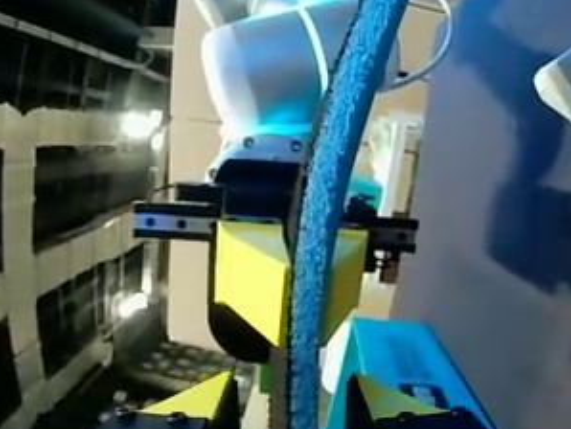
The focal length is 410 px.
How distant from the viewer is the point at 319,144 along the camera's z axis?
6.1cm

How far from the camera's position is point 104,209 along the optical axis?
6.00 metres

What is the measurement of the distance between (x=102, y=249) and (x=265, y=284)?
262.66 inches

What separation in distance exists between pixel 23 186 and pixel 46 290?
150.8 cm

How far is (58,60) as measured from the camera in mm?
4392

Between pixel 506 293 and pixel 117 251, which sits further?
pixel 117 251

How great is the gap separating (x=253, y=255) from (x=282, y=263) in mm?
14

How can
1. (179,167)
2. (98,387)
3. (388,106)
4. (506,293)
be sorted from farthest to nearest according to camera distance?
(98,387) > (179,167) > (388,106) > (506,293)

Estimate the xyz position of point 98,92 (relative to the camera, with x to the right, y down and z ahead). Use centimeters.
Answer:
(-275.2, -179.7, 533.4)

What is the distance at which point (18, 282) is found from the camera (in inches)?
168.50

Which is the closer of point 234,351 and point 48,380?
point 234,351

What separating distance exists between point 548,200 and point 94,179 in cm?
617.7

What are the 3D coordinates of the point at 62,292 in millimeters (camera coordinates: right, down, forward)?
(-3247, 1110, 5176)

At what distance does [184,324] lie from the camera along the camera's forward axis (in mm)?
2679

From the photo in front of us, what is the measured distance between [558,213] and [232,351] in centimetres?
32.4

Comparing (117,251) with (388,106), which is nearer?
(388,106)

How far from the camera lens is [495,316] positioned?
0.43m

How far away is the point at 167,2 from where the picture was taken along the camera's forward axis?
6.08 m

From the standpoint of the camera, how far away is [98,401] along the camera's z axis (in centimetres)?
576.4

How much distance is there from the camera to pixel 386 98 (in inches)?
78.98

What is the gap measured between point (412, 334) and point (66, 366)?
20.628 ft

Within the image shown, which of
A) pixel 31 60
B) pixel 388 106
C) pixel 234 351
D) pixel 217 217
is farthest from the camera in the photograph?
pixel 31 60

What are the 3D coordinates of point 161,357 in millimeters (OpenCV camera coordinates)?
(-2302, 2636, 6948)
